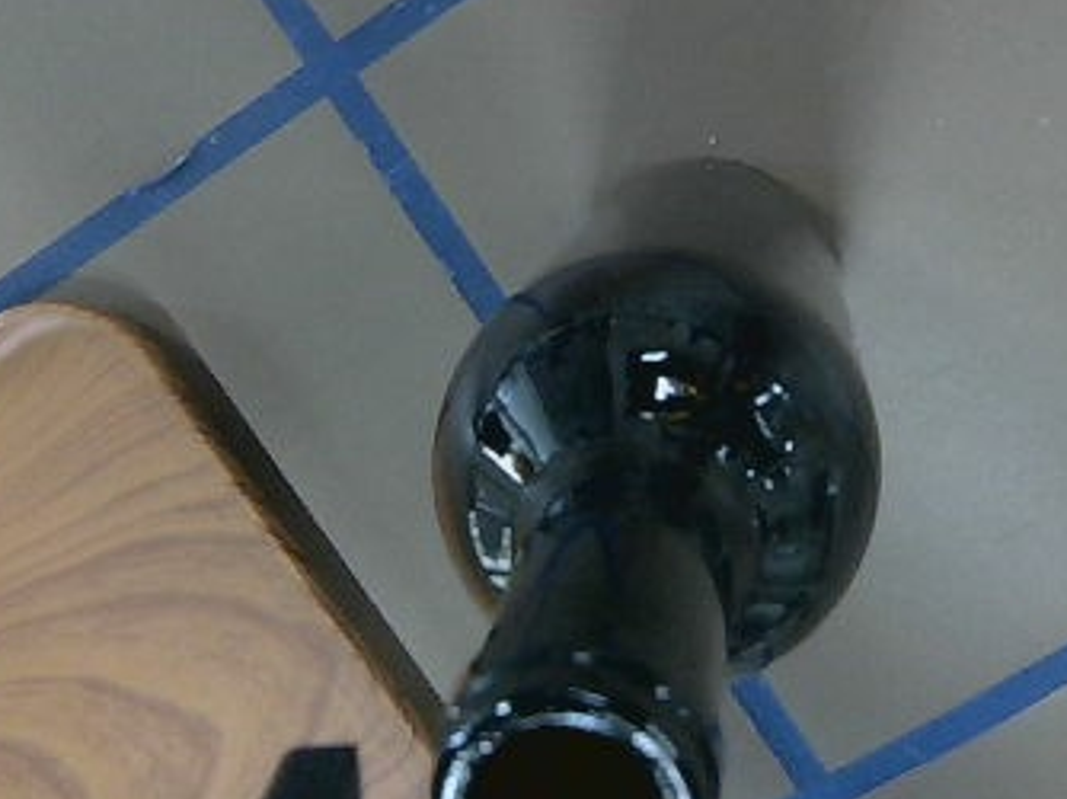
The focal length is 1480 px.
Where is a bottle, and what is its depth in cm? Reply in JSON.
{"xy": [659, 461], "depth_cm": 20.1}
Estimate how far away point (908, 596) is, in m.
0.396
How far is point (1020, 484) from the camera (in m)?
0.387
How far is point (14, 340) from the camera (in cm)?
40.8
